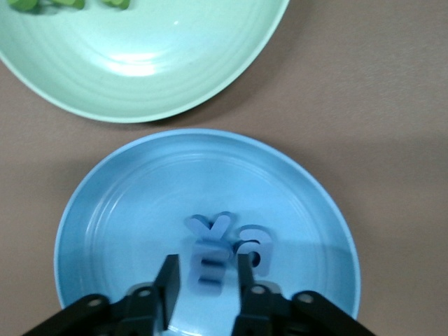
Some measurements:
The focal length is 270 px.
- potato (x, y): potato not found
